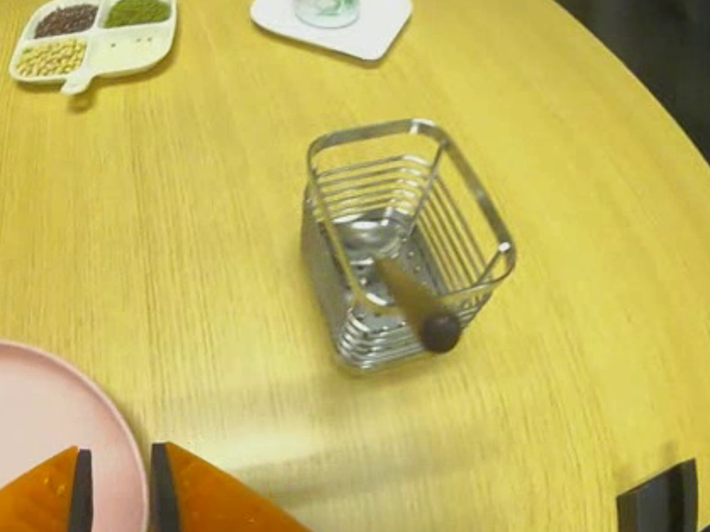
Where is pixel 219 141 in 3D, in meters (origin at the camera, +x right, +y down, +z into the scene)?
(-0.093, -0.102, 0.378)

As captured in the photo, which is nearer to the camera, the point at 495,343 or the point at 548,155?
the point at 495,343

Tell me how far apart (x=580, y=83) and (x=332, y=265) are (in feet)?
1.19

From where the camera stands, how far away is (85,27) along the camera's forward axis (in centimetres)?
43.9

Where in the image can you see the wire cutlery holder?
[404, 239]

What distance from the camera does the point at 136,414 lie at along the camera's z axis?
265 millimetres

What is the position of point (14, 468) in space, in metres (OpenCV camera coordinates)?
(-0.163, 0.126, 0.230)

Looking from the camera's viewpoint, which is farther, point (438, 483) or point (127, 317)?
point (127, 317)

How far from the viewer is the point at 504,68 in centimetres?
45.8

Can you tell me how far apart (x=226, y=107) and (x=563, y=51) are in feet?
1.12

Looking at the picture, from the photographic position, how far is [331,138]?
251 millimetres

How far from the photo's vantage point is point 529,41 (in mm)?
491

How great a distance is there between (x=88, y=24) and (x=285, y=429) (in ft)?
1.49

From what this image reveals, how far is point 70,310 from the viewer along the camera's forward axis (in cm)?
29.3

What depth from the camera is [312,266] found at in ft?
0.97

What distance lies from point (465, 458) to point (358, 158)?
0.743 feet

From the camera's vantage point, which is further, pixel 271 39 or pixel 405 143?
pixel 271 39

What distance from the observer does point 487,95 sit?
43.4 cm
